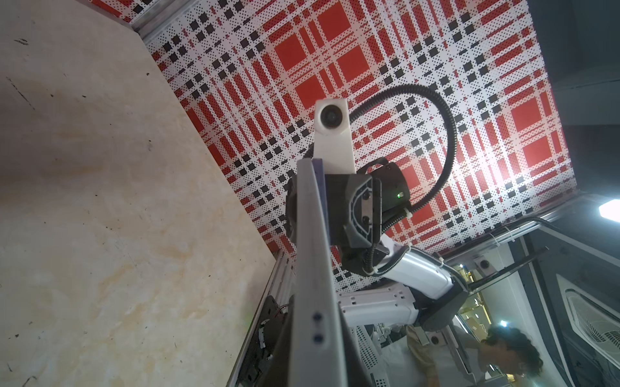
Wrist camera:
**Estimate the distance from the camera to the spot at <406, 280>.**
About 39.0cm.

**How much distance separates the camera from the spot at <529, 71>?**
The camera is 60.3cm from the spot at <529, 71>.

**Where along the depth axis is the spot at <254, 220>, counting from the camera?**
Looks like 74.5cm.

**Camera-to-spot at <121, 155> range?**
Looks like 36.7cm.

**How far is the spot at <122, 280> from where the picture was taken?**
28.6cm or so.

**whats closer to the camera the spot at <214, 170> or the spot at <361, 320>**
The spot at <361, 320> is nearer.

